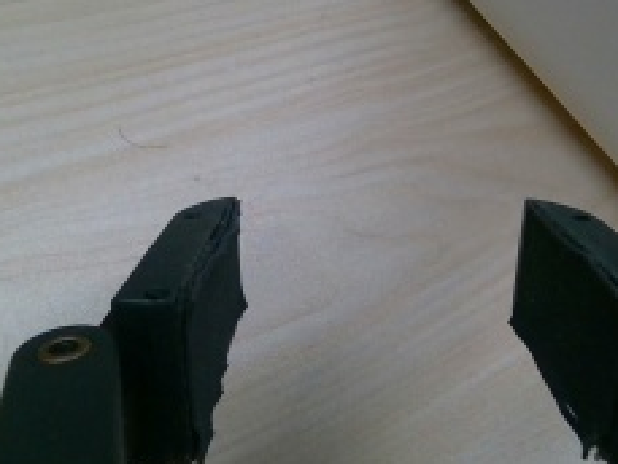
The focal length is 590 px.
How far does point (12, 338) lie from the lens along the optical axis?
0.129 metres

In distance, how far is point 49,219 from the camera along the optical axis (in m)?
0.143

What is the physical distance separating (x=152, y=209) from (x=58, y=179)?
25 millimetres

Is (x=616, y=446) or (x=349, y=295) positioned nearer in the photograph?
(x=616, y=446)

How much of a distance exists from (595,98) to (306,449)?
0.115 m

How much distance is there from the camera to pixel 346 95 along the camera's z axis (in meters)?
0.169

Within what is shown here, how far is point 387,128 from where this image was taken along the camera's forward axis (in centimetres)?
16.5

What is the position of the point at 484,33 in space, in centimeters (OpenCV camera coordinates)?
(5.8, -6.5, 18.8)

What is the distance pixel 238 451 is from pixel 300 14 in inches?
5.12

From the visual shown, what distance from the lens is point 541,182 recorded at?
16.1 cm

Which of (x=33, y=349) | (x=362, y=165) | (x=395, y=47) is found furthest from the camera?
(x=395, y=47)

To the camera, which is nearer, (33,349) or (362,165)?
(33,349)

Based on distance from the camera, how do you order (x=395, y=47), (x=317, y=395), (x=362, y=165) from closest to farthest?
(x=317, y=395) → (x=362, y=165) → (x=395, y=47)

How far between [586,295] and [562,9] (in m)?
0.103

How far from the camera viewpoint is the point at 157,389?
76 millimetres

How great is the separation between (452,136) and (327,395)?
0.269ft

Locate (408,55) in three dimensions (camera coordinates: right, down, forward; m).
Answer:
(0.031, -0.055, 0.180)

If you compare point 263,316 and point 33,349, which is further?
point 263,316

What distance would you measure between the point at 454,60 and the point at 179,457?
0.146 metres

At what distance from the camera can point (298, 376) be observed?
130 millimetres

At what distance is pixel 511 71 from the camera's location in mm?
180

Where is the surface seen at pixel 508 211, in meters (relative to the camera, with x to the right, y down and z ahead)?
(0.054, -0.006, 0.156)

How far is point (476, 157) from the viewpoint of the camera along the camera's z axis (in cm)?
16.3
